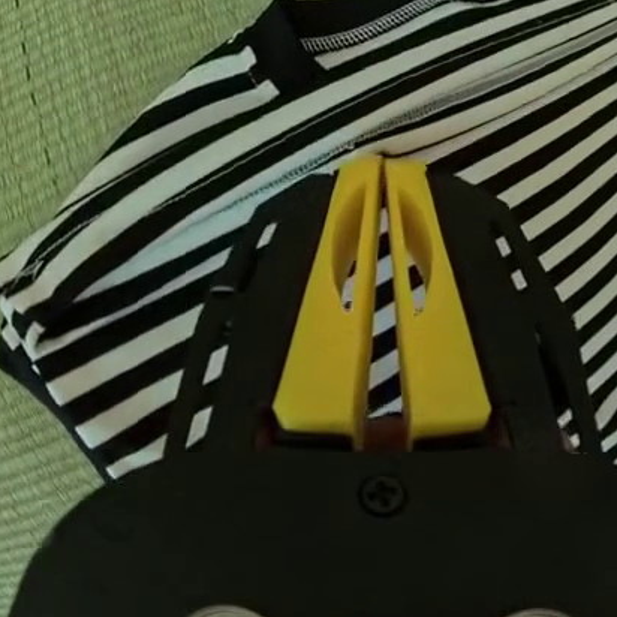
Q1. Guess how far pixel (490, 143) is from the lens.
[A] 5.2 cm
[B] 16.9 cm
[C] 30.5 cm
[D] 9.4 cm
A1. B

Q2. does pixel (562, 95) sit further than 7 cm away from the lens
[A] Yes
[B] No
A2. A

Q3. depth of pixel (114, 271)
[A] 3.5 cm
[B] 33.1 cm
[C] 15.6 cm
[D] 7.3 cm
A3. C

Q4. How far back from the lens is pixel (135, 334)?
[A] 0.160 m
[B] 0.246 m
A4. A

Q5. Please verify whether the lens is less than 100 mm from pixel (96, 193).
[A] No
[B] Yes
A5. A

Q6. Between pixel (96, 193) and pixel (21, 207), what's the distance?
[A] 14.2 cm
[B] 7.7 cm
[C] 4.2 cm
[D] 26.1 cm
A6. C

